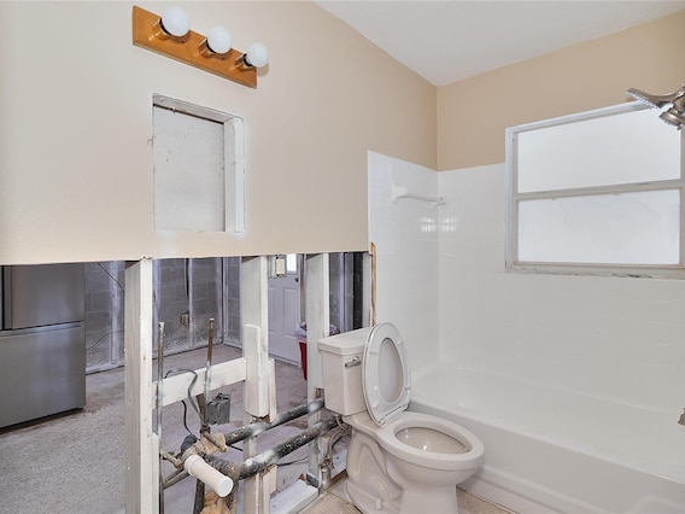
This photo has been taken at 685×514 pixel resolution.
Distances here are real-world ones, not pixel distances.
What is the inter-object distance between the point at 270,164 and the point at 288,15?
0.72m

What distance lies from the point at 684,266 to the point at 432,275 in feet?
4.58

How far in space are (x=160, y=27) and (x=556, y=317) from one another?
8.13 feet

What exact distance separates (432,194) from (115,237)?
209 centimetres

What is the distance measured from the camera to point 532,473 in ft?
5.79

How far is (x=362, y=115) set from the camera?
7.14 feet

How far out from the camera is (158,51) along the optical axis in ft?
4.30

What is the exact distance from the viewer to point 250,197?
1588mm

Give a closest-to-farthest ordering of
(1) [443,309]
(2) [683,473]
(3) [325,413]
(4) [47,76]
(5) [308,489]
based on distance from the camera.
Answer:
(4) [47,76], (2) [683,473], (5) [308,489], (3) [325,413], (1) [443,309]

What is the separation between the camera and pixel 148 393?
1.33 meters

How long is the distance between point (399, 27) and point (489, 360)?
2.15 metres

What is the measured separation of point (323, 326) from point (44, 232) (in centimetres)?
128

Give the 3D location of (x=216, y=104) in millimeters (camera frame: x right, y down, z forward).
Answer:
(-489, -594, 1485)

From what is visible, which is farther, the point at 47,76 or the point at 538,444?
the point at 538,444

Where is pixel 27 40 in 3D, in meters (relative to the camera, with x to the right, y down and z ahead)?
(-0.87, -0.60, 1.07)

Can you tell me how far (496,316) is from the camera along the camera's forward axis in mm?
2570

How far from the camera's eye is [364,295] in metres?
2.29

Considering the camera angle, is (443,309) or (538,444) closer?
(538,444)

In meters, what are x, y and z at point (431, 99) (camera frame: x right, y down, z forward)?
(0.65, -1.15, 2.76)

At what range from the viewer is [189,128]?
151cm

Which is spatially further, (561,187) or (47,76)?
(561,187)

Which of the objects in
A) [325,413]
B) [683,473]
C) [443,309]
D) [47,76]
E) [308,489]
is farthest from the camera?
[443,309]

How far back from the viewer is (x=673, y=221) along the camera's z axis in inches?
77.5
